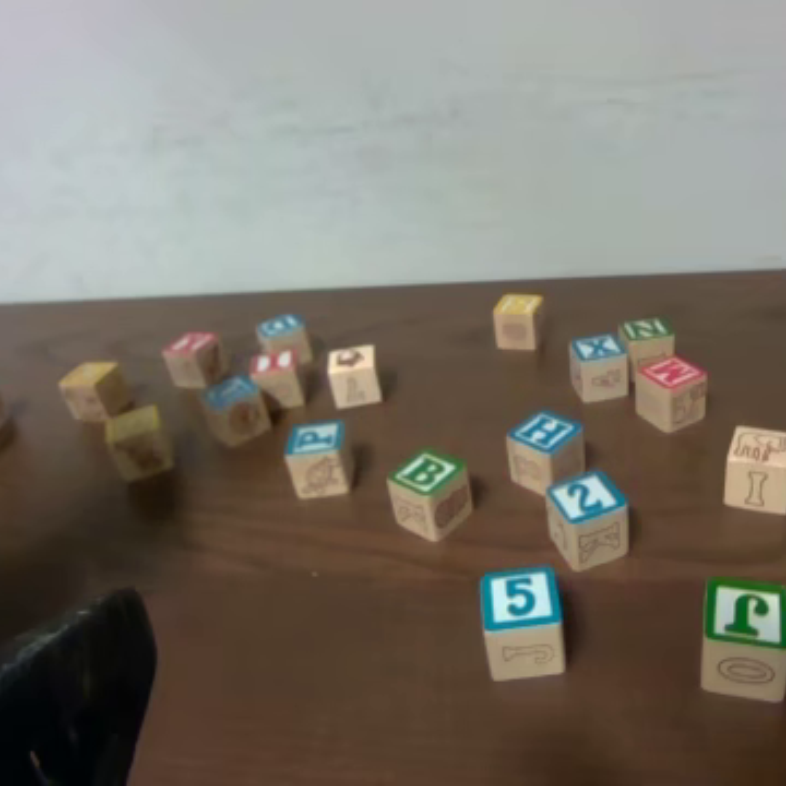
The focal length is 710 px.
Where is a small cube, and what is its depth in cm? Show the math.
Position in the image: (760, 459)
Opposite edges: (753, 510), (766, 430)
Size in the image = √((766 - 753)² + (510 - 430)²) = 81 px
Real size ≈ 3.9 cm
Depth = focal length × real size / size in the image = 710 × 3.9 / 81 = 34.2 cm
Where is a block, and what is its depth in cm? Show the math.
Position in the image: (747, 642)
Opposite edges: (744, 698), (750, 582)
Size in the image = √((750 - 744)² + (698 - 582)²) = 116 px
Real size ≈ 4.2 cm
Depth = focal length × real size / size in the image = 710 × 4.2 / 116 = 25.7 cm
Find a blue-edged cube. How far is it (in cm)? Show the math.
Position in the image: (549, 437)
Opposite edges: (507, 451), (584, 451)
Size in the image = 584 - 507 = 77 px
Real size ≈ 3.9 cm
Depth = focal length × real size / size in the image = 710 × 3.9 / 77 = 36.0 cm
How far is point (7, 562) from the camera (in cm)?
37.8
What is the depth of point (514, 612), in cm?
27.0
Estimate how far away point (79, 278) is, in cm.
69.0
